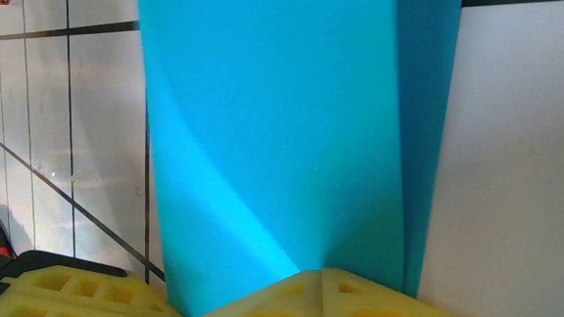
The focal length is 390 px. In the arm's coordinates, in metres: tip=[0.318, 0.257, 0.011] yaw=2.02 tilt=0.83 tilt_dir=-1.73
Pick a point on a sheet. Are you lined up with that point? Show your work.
Sheet: pixel (279, 105)
Where the gripper would land if lowered vertically: (331, 286)
Gap right in the image ~ -0.007 m
Gap up in the image ~ 0.046 m
Image right, in the arm's axes = (cos(yaw), sin(yaw)) = (cos(2.02), sin(2.02)) = (-0.434, 0.901)
Image up, in the arm's axes = (-sin(yaw), cos(yaw)) = (-0.901, -0.434)
Move = gap right * image right + gap up * image up = -0.007 * (-0.434, 0.901) + 0.046 * (-0.901, -0.434) = (-0.038, -0.026) m
Target = tip + move = (0.318, 0.257) + (-0.038, -0.026) = (0.280, 0.231) m
Length of the move = sqrt((-0.038)**2 + (-0.026)**2) = 0.046 m
Lined up (within 0.02 m)? 0.046 >= 0.02, so no
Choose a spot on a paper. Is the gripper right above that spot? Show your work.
Paper: pixel (274, 86)
Where the gripper would land if lowered vertically: (331, 286)
Gap right in the image ~ -0.008 m
Gap up in the image ~ 0.050 m
Image right, in the arm's axes = (cos(yaw), sin(yaw)) = (cos(2.02), sin(2.02)) = (-0.434, 0.901)
Image up, in the arm's axes = (-sin(yaw), cos(yaw)) = (-0.901, -0.434)
Move = gap right * image right + gap up * image up = -0.008 * (-0.434, 0.901) + 0.050 * (-0.901, -0.434) = (-0.042, -0.029) m
Target = tip + move = (0.318, 0.257) + (-0.042, -0.029) = (0.276, 0.228) m
Length of the move = sqrt((-0.042)**2 + (-0.029)**2) = 0.051 m
Lined up (within 0.02 m)? 0.051 >= 0.02, so no
